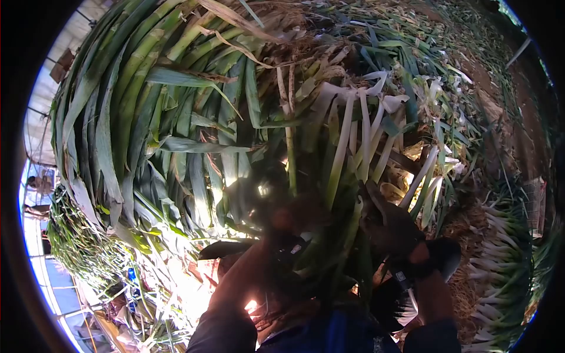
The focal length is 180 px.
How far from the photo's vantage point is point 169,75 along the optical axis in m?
0.239

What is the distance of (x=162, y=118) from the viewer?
11.37 inches

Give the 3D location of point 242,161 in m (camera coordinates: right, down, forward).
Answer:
(-0.136, -0.045, 0.456)

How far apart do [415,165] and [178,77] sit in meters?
0.681

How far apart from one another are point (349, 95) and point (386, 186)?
0.412 m

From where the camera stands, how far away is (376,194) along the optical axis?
33.2 cm

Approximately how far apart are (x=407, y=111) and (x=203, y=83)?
23.39 inches

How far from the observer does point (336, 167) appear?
0.431m

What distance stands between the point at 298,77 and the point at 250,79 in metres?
0.188

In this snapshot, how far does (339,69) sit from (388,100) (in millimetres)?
198

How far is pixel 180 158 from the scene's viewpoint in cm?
33.5

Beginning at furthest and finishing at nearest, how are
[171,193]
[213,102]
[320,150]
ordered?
[320,150]
[213,102]
[171,193]

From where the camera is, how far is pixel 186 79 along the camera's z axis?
261 millimetres

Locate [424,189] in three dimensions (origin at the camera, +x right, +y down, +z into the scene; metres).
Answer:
(0.400, 0.032, 0.449)

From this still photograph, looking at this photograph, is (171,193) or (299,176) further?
(299,176)

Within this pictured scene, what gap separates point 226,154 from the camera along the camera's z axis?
0.415m

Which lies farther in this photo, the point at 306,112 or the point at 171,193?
the point at 306,112

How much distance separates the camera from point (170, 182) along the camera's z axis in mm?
341

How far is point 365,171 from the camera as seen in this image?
44.7cm

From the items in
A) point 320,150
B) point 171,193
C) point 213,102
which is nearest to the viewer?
point 171,193

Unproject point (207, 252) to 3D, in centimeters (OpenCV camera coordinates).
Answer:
(-20.3, 17.0, 35.8)

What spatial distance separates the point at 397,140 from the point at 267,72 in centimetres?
49.8
